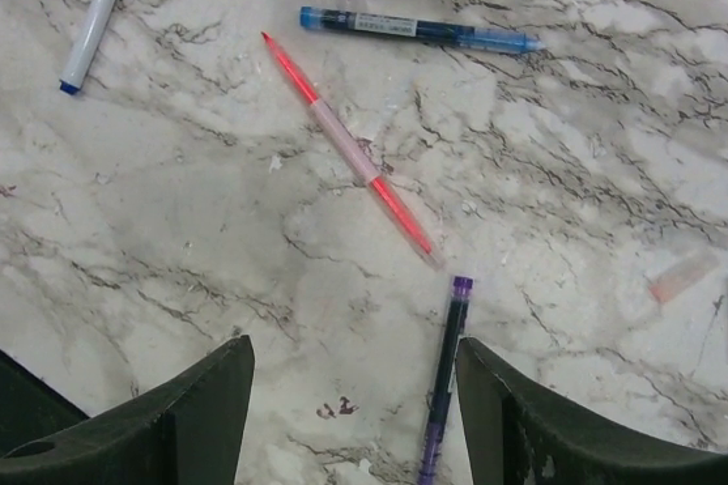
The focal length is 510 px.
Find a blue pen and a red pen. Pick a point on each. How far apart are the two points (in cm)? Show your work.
Blue pen: at (471, 37), depth ~ 24.5 cm
Red pen: at (349, 148), depth ~ 25.2 cm
Offset across the image ~ 7.8 cm
Depth offset = 25.2 - 24.5 = 0.7 cm
Total distance = sqrt(offset across the image**2 + depth offset**2) = sqrt(7.8**2 + 0.7**2) = 7.8 cm
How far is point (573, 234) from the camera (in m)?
0.255
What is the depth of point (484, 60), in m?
0.252
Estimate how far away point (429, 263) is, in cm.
26.2
